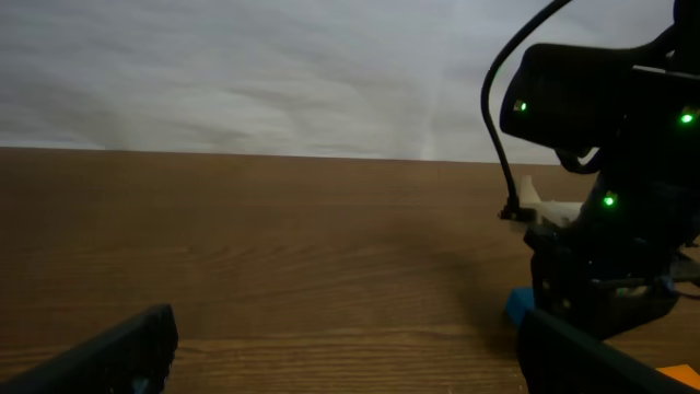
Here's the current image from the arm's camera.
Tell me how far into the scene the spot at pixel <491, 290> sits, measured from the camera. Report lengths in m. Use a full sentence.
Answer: The spot at pixel <491, 290> lies at roughly 0.377 meters from the camera.
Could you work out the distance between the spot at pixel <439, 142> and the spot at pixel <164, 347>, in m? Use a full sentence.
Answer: The spot at pixel <439, 142> and the spot at pixel <164, 347> are 0.635 meters apart.
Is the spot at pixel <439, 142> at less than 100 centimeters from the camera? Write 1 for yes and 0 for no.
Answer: 1
